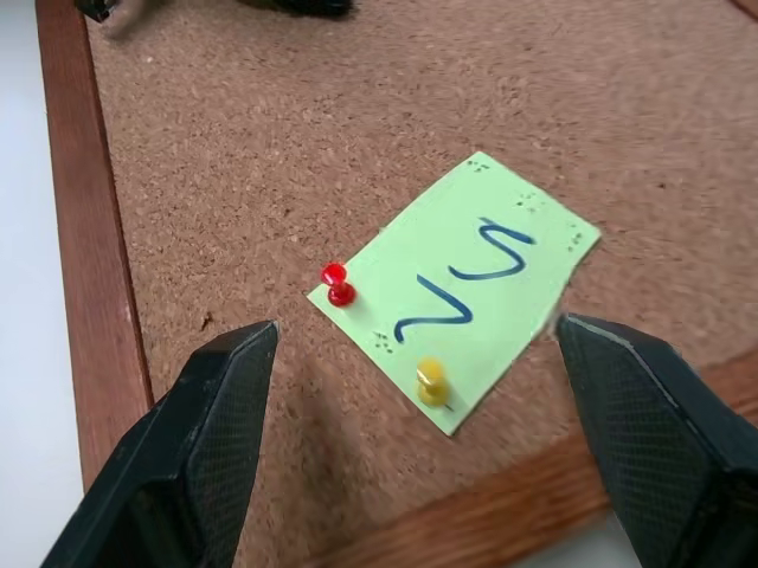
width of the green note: 5.3 cm
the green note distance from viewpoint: 13.8 cm
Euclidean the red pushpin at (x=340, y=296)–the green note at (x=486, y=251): 4.5 cm
